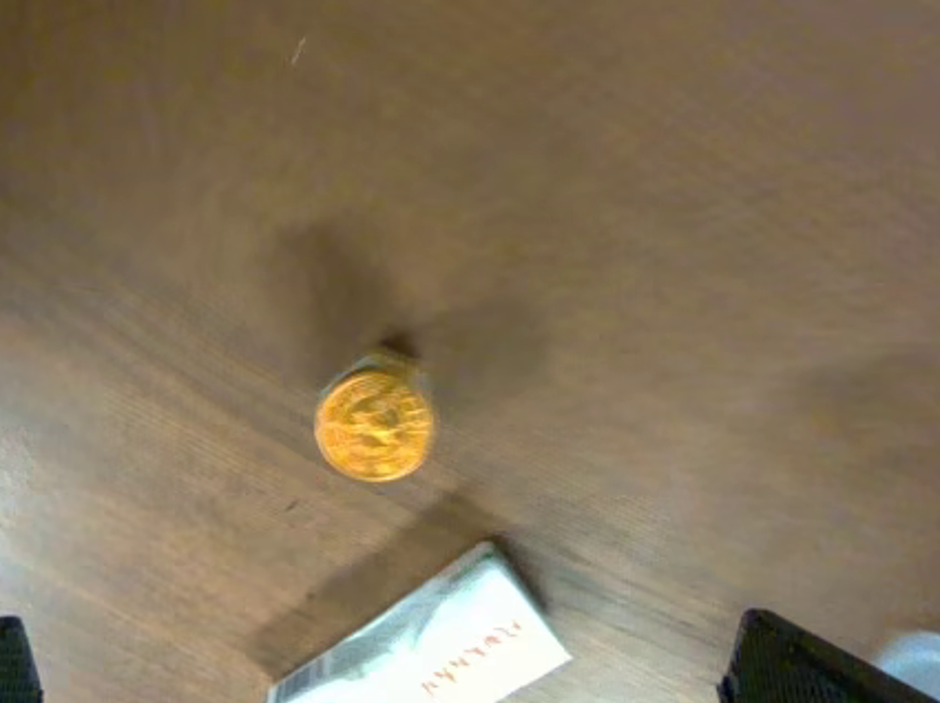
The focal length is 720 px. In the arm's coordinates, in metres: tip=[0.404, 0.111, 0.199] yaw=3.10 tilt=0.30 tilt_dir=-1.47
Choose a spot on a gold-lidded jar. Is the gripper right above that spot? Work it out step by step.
Gold-lidded jar: at (374, 418)
Going straight down, the gripper lands at: (407, 426)
Error right in the image ≈ -0.011 m
Error up in the image ≈ 0.002 m
Image right, in the arm's axes = (cos(yaw), sin(yaw)) = (cos(3.10), sin(3.10)) = (-0.999, 0.042)
Image up, in the arm's axes = (-sin(yaw), cos(yaw)) = (-0.042, -0.999)
Move = error right × image right + error up × image up = -0.011 × (-0.999, 0.042) + 0.002 × (-0.042, -0.999) = (0.011, -0.002) m
New position = tip + move = (0.404, 0.111) + (0.011, -0.002) = (0.415, 0.109) m
Length of the move = √(0.011² + (-0.002)²) = 0.011 m
Lined up (within 0.02 m)? 0.011 < 0.02, so yes
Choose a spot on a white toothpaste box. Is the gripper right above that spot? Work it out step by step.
White toothpaste box: at (458, 644)
Going straight down, the gripper lands at: (407, 426)
Error right in the image ≈ 0.021 m
Error up in the image ≈ -0.092 m
Image right, in the arm's axes = (cos(yaw), sin(yaw)) = (cos(3.10), sin(3.10)) = (-0.999, 0.042)
Image up, in the arm's axes = (-sin(yaw), cos(yaw)) = (-0.042, -0.999)
Move = error right × image right + error up × image up = 0.021 × (-0.999, 0.042) + (-0.092) × (-0.042, -0.999) = (-0.017, 0.093) m
New position = tip + move = (0.404, 0.111) + (-0.017, 0.093) = (0.387, 0.204) m
Length of the move = √((-0.017)² + 0.093²) = 0.095 m
Lined up (within 0.02 m)? 0.095 ≥ 0.02, so no
